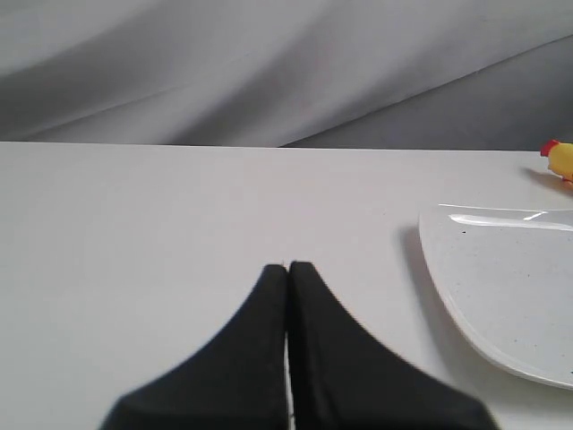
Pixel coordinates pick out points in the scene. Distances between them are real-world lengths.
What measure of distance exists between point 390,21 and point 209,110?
0.341 m

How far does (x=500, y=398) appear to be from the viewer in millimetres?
286

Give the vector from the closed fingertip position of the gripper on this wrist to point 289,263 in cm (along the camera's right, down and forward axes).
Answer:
(0.3, 3.1, 28.4)

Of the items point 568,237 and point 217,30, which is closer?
point 568,237

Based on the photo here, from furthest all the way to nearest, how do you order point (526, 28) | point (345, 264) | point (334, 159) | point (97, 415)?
1. point (526, 28)
2. point (334, 159)
3. point (345, 264)
4. point (97, 415)

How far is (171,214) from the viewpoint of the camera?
475 mm

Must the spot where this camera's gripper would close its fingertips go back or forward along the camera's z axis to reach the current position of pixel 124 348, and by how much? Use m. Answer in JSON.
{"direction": "forward", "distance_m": 0.201}

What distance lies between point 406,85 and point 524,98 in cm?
21.3

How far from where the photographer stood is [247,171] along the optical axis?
0.566 metres

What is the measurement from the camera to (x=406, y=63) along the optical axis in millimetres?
762

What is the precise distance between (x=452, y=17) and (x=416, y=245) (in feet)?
1.552

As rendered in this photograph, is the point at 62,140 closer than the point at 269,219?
No

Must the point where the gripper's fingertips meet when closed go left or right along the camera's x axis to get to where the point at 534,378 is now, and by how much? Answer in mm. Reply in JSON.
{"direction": "right", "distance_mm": 156}

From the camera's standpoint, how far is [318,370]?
67 millimetres

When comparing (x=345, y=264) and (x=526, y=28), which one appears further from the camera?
(x=526, y=28)

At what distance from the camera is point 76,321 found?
13.53 inches

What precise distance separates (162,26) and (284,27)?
197 millimetres

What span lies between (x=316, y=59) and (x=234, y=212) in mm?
385

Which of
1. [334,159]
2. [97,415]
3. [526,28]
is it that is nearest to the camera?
[97,415]

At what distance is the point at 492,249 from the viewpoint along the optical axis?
41.7 centimetres

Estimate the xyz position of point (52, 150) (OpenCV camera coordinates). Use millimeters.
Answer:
(-322, -63, 618)

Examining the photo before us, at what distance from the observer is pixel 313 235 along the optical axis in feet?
1.456

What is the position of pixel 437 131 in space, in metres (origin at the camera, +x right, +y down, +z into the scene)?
(0.285, -0.119, 0.826)

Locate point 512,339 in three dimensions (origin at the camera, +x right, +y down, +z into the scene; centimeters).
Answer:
(16.6, 10.6, 32.5)

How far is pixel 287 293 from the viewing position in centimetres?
9.9

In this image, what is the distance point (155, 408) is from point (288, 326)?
52 millimetres

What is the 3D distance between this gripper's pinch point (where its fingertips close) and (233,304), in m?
0.249
